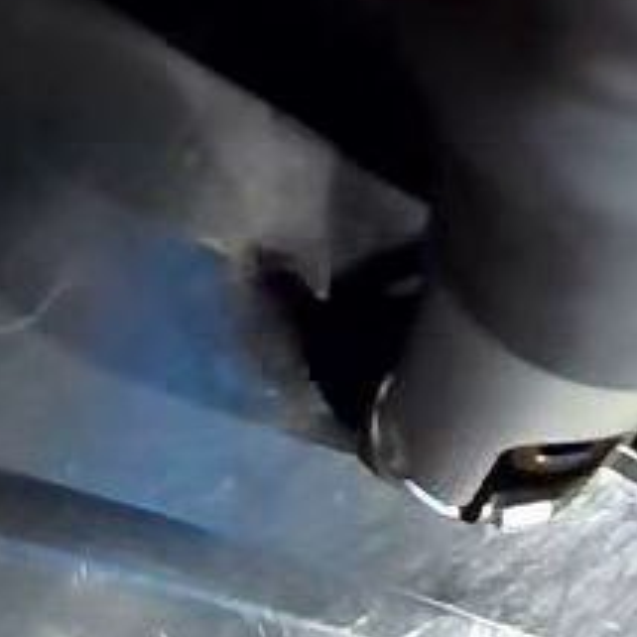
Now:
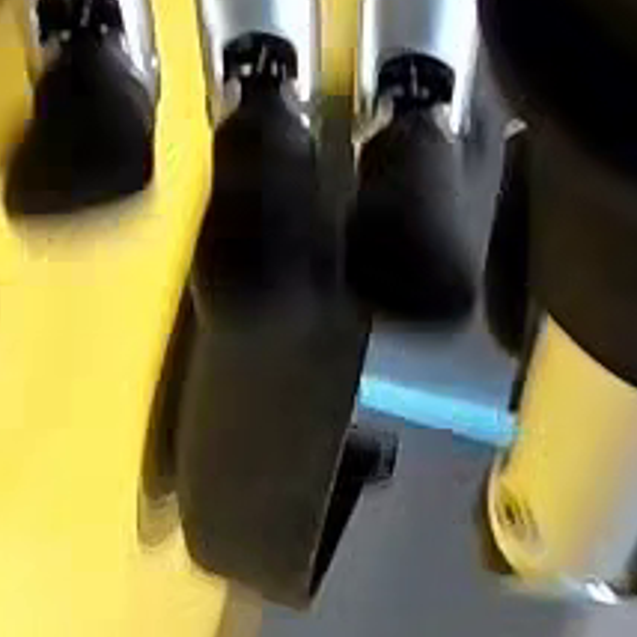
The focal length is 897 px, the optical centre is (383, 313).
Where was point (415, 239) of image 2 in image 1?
moved
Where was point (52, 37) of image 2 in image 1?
moved
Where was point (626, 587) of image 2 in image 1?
on the gripper
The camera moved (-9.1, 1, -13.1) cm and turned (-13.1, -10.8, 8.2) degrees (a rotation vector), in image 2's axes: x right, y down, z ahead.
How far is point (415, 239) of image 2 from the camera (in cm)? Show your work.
Same point in image 1: it moved, so can't triangulate
Estimated depth ≈ 11.3 cm
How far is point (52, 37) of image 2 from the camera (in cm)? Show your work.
Same point in image 1: it moved, so can't triangulate
Estimated depth ≈ 11.4 cm
